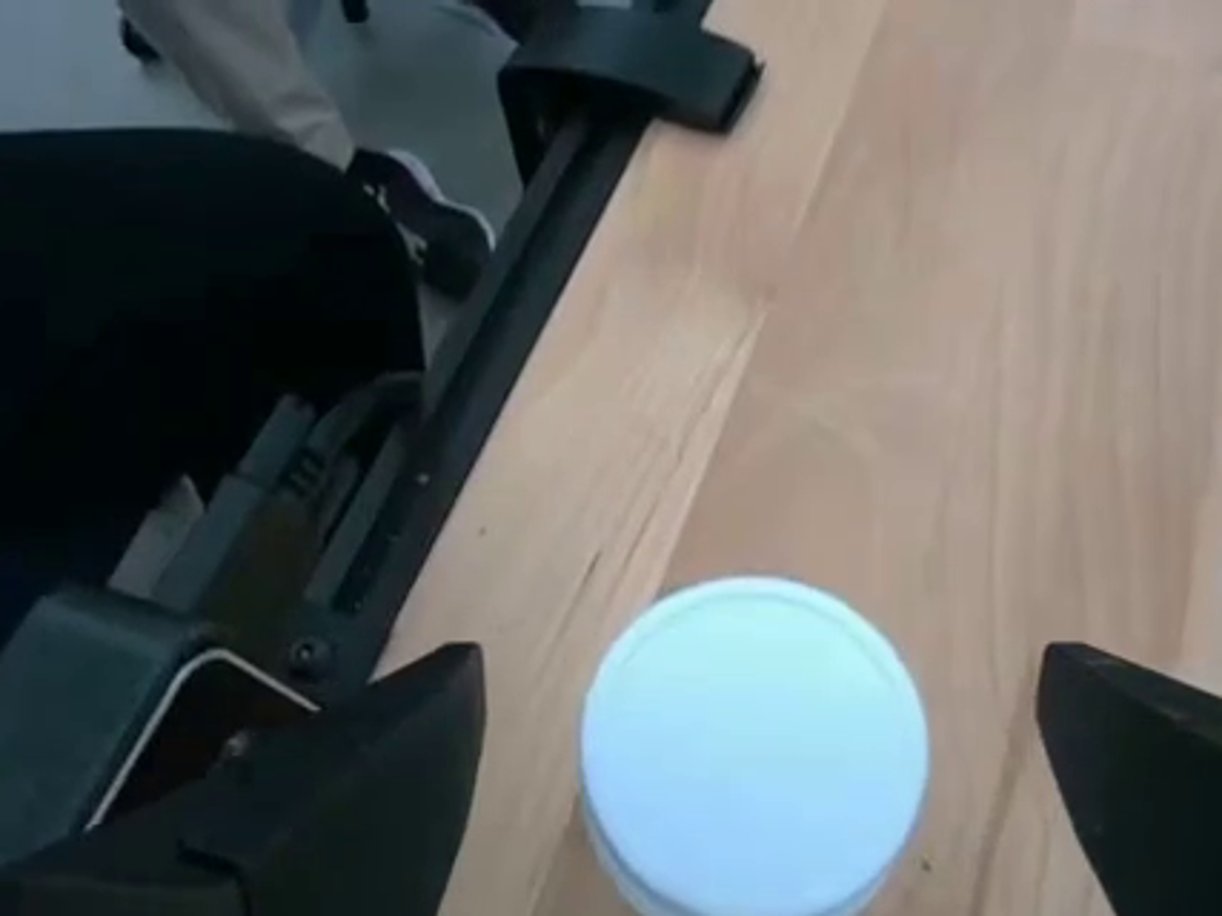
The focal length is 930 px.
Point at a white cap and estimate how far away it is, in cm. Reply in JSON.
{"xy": [756, 754], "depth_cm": 8.7}
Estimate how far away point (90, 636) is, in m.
0.115
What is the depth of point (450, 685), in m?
0.092
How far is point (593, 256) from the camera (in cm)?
20.7
